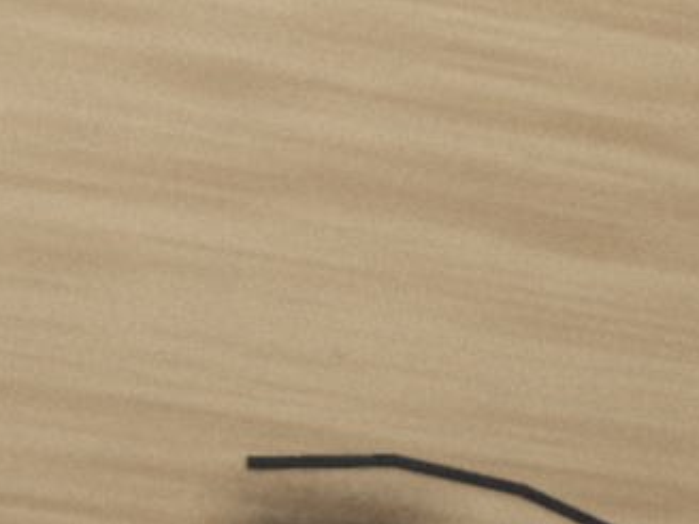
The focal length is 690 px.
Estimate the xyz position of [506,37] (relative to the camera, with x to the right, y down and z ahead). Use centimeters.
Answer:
(3.2, -4.7, 15.8)

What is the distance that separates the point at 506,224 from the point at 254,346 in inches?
2.46

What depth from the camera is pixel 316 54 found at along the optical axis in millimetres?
151

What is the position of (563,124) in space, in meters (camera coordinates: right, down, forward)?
(0.045, -0.029, 0.162)

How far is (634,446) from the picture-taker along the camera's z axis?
174 mm

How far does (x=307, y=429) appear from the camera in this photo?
0.159 meters

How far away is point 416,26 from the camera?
15.4 centimetres

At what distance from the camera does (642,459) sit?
175 mm

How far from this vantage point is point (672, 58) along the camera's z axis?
165 mm

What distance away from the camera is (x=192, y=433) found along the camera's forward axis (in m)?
0.154

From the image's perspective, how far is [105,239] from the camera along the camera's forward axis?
0.146 metres

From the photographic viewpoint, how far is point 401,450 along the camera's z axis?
163 mm

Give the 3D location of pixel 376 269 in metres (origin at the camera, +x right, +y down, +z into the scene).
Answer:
(0.005, 0.002, 0.158)
